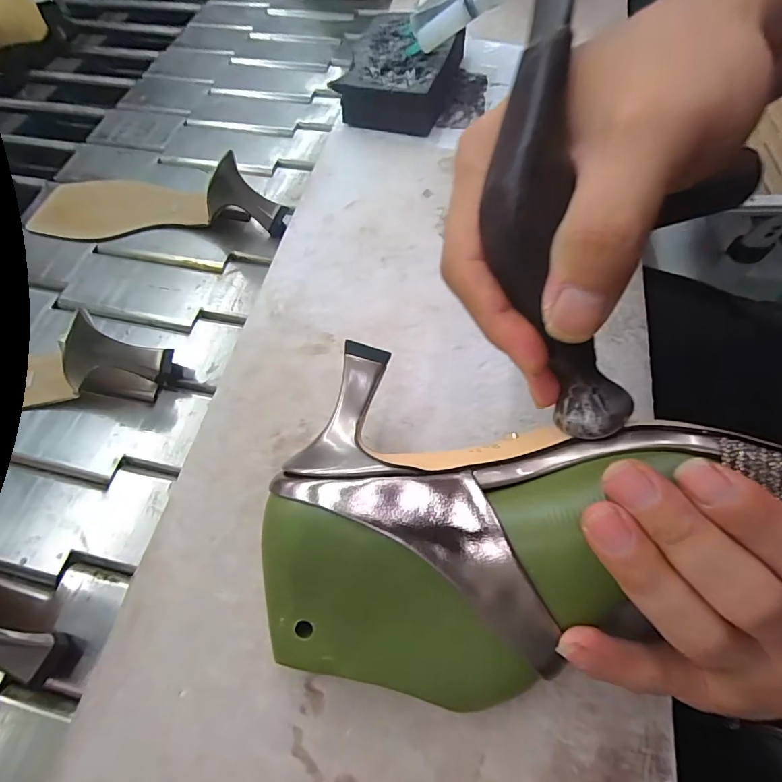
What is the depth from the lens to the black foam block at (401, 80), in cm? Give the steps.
Edges: (408, 12), (371, 130)
Actual size across the view ≈ 10.6 cm
Size in pixels = √((408 - 371)² + (130 - 12)²) = 124 px
Focal length ≈ 430 px
Depth = focal length · actual size / size in pixels = 430 · 10.6 / 124 = 36.8 cm
